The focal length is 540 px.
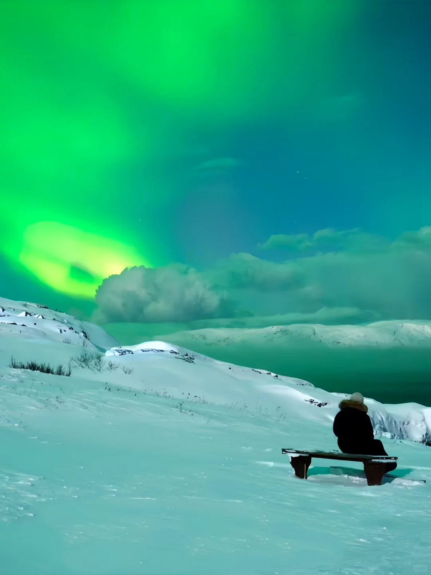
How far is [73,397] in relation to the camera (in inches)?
479

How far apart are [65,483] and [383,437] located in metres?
11.5

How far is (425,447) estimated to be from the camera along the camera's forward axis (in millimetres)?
13484

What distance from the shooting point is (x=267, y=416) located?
14883mm

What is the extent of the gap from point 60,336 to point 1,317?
3.44m

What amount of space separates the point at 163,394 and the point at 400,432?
11510 mm

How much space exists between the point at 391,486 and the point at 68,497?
13.7 ft

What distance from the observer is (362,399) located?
7.89 metres

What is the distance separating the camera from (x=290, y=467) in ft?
26.2

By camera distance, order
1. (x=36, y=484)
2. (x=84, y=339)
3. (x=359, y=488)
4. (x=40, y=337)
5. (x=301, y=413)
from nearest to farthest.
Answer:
1. (x=36, y=484)
2. (x=359, y=488)
3. (x=301, y=413)
4. (x=40, y=337)
5. (x=84, y=339)

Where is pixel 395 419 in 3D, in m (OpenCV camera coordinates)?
(8.24, 6.05, 24.55)

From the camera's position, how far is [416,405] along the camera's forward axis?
94.3ft

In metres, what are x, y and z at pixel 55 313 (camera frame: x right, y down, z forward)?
(-11.64, 1.87, 38.97)

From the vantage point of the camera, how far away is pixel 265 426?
12398 mm

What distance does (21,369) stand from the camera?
14977 millimetres

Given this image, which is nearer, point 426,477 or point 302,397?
point 426,477

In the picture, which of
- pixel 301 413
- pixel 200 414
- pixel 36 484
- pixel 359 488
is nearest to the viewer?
pixel 36 484

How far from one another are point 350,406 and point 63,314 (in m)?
34.7

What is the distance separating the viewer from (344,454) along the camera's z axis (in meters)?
6.89

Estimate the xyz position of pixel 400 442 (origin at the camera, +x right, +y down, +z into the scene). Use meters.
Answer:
(4.76, 3.98, 13.77)

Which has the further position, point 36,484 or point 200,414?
point 200,414

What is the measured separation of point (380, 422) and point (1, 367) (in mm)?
15411

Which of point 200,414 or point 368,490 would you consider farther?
point 200,414
